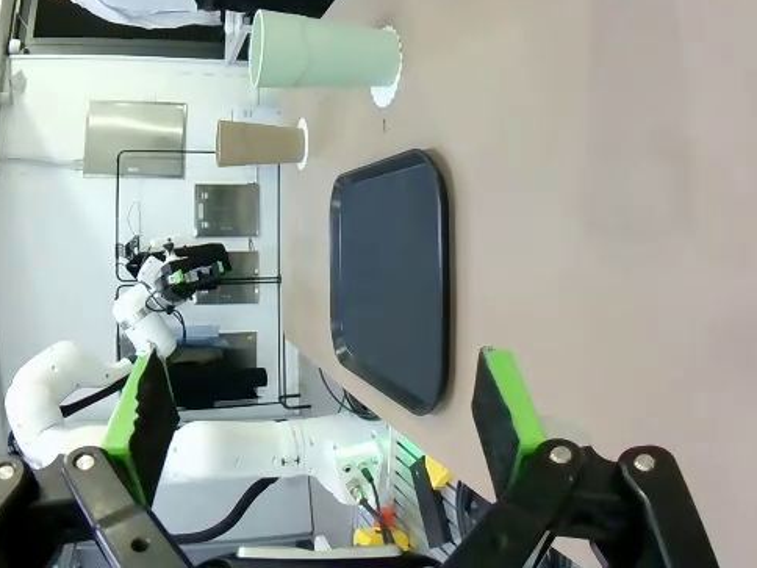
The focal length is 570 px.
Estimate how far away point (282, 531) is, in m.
4.18
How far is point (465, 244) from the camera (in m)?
0.48
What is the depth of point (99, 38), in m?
4.30
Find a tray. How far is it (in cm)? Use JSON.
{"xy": [390, 274], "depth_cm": 63.0}
